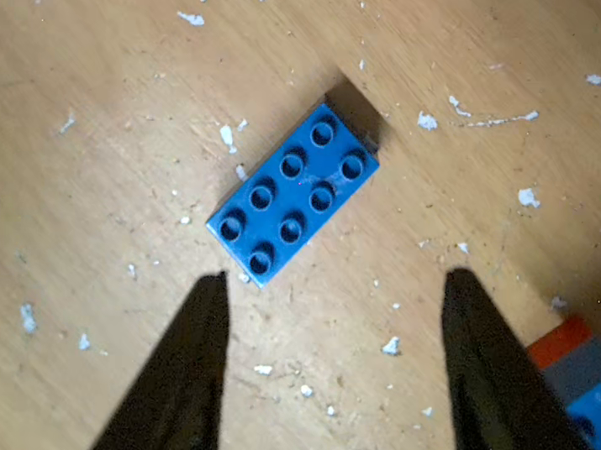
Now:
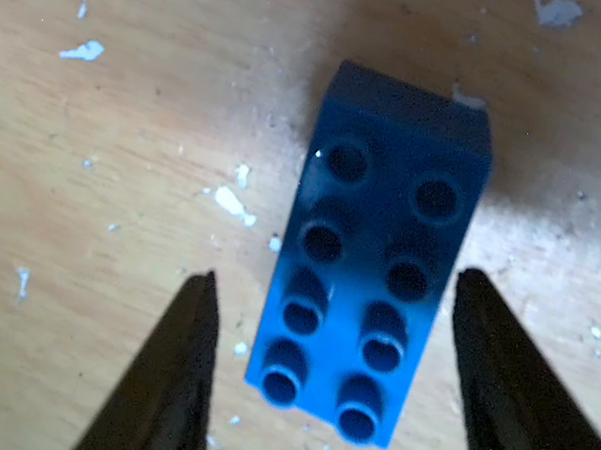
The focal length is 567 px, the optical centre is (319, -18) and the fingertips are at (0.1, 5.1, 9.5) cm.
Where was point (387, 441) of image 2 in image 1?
[266, 281]
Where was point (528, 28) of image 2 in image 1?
[412, 122]
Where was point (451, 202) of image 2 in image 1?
[356, 174]
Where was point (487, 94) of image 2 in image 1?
[380, 143]
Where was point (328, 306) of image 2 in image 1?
[274, 200]
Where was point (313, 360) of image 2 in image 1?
[249, 225]
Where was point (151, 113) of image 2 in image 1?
[211, 69]
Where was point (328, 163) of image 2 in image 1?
[312, 130]
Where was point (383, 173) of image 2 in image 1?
[333, 147]
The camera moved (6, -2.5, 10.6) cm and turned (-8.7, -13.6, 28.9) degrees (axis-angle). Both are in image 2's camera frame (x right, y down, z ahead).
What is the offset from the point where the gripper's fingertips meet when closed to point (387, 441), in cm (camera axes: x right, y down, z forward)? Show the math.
In image 1: (266, 281)
Lens distortion: small
Without the rotation = (266, 281) rotated by (8.7, 13.6, -28.9) degrees = (522, 146)
Parallax in y = 146 - 441 = -295 px
Pixels from centre = 146 - (-18) = 164 px
Depth = (focal length * move down - pixels from centre * move ahead) / parallax = (567 * (-2.5) - 164 * 10.6) / (-295) = (-1417.5 - 1738.4) / (-295) = -3155.9 / (-295) = 10.7 cm
Right of the camera ~ 1.3 cm
Down from the camera ~ 8.1 cm
Offset = (right, down, depth) - fingertips = (1.3, 8.1, 10.7) - (0.1, 5.1, 9.5) = (1.2, 3.0, 1.2) cm
Between the fingers? no
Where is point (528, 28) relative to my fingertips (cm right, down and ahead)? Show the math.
In image 1: (412, 122)
Lens distortion: small, but non-square pixels can throw off triangulation
Depth by eye ~ 10.8 cm
Right of the camera = (x - centre x) * depth / focal length = (528 - 319) * 10.8 / 567 = 4.0 cm
Down from the camera = (y - centre y) * depth / focal length = (28 - (-18)) * 10.8 / 567 = 0.9 cm
Offset = (right, down, depth) - fingertips = (4.0, 0.9, 10.8) - (0.1, 5.1, 9.5) = (3.9, -4.2, 1.3) cm
Between the fingers? no
